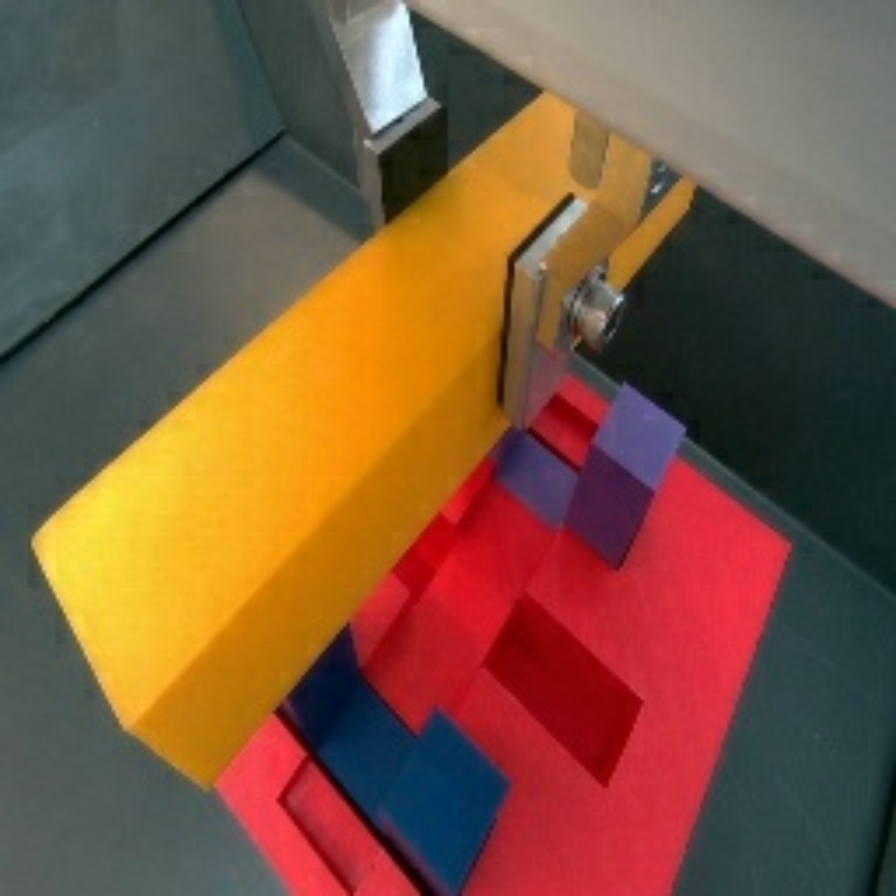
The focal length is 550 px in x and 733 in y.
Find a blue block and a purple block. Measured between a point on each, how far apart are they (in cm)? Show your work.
Blue block: at (442, 803), depth ≈ 16.9 cm
Purple block: at (537, 477), depth ≈ 29.1 cm
Difference across the image ≈ 8.8 cm
Depth difference = 29.1 - 16.9 = 12.2 cm
Straight-line distance = √(difference across the image² + depth difference²) = √(8.8² + 12.2²) = 15.0 cm
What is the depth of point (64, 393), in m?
0.361
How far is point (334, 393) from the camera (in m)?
0.110
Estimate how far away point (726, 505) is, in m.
0.276
